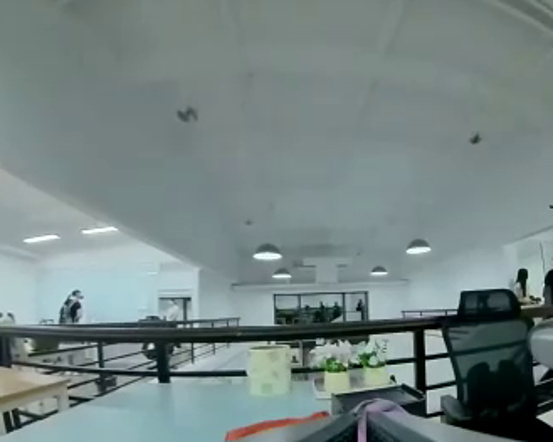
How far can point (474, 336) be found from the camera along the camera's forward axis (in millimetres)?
906

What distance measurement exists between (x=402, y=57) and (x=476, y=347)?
279.1 centimetres

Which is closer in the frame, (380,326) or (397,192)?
(380,326)

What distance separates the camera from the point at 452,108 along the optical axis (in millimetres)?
2660

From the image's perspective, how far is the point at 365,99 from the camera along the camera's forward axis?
2.951 m

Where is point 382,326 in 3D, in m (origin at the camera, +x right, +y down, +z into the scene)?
(0.511, 0.517, 1.097)

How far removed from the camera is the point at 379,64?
248.5cm

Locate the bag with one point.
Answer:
[269, 429]

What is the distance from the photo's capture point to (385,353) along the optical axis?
2.575 ft

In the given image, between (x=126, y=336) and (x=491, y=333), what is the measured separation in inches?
75.98

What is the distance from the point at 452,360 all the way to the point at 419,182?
3.747 metres

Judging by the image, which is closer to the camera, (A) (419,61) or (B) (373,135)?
(A) (419,61)

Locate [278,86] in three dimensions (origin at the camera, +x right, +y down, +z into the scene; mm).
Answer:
(-37, -1541, 2949)

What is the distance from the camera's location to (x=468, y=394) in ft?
2.491

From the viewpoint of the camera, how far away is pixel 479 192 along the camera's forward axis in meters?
3.604

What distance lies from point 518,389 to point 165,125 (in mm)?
4248

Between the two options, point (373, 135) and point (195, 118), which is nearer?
point (195, 118)

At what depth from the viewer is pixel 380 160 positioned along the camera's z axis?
380.7cm
